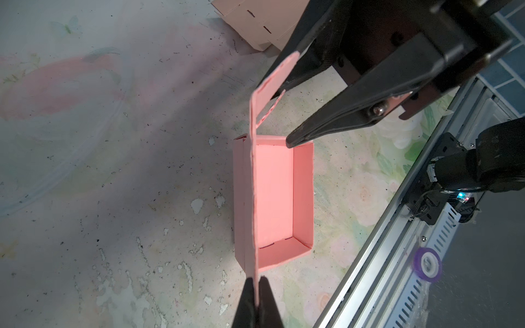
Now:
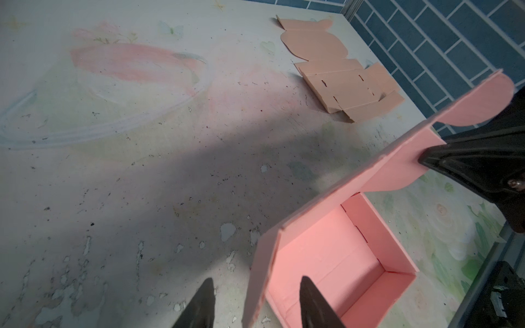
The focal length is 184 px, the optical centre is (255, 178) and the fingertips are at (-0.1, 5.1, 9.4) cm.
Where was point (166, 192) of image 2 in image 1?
[138, 196]
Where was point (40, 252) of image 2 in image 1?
[75, 270]
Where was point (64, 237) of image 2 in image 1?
[84, 255]
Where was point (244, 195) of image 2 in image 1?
[201, 172]
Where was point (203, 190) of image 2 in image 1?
[166, 182]
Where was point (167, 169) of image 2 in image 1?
[131, 178]
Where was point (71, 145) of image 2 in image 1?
[49, 192]
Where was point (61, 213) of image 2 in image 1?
[73, 242]
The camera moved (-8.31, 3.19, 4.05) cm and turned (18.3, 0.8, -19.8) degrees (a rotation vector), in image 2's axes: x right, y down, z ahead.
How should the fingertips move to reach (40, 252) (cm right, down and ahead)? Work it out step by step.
Same point in image 1: (75, 270)
Lens distortion: small, but non-square pixels can throw off triangulation
Estimated depth: about 16.5 cm
Right of the camera: about -19.4 cm
Down from the camera: about 6.1 cm
From the fingertips = (right, down, depth) - fingertips = (-19.4, 6.1, 16.5) - (-0.1, 5.1, 9.4) = (-19.3, 1.0, 7.1) cm
Between the fingers? no
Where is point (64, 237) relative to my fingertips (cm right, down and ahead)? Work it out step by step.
Same point in image 1: (84, 255)
Lens distortion: small, but non-square pixels can throw off triangulation
Estimated depth: about 17.4 cm
Right of the camera: about -18.1 cm
Down from the camera: about 5.1 cm
From the fingertips = (right, down, depth) - fingertips = (-18.1, 5.1, 17.4) - (-0.1, 5.1, 9.4) = (-18.0, 0.0, 8.0) cm
Between the fingers? no
